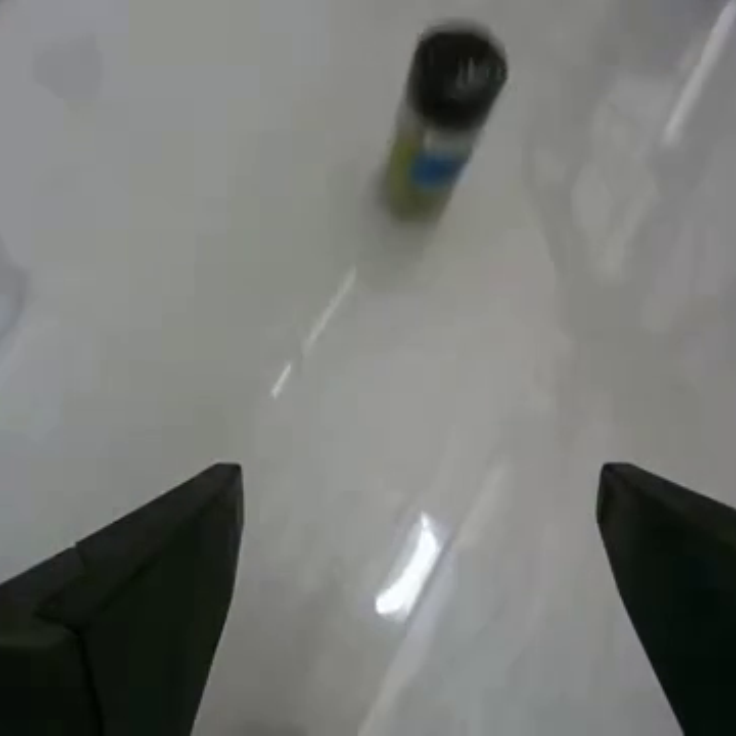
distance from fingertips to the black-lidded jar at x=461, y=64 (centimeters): 25.0
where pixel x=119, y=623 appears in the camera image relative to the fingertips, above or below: below
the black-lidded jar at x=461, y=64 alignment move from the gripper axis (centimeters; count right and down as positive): [3.3, -8.5]
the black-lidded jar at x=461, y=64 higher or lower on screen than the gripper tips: higher
